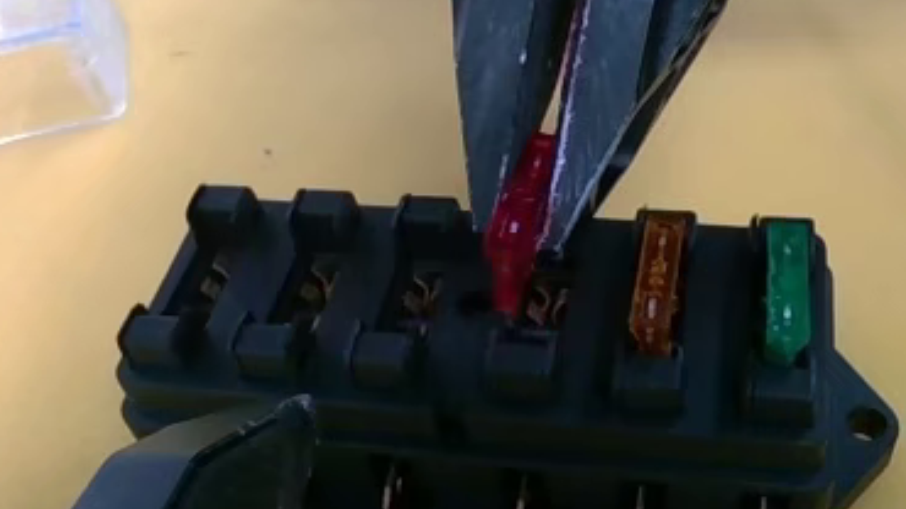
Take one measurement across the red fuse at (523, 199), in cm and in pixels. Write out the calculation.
Physical size ~ 2.3 cm
Endpoints: (494, 304), (542, 132)
Size in the image = sqrt((542 - 494)**2 + (304 - 132)**2) = 179 px
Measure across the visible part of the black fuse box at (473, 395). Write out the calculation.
Physical size ~ 10.9 cm
Endpoints: (118, 373), (895, 422)
Size in the image = sqrt((895 - 118)**2 + (422 - 373)**2) = 779 px
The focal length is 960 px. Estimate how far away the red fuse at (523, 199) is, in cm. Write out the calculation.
Distance from the camera = focal length * physical size / size in the image = 960 * 2.3 / 179 = 12.3 cm
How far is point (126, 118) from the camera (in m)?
0.20
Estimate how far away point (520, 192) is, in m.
0.12
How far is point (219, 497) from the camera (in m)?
0.07
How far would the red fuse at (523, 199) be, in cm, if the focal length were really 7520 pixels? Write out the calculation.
Distance from the camera = focal length * physical size / size in the image = 7520 * 2.3 / 179 = 96.6 cm
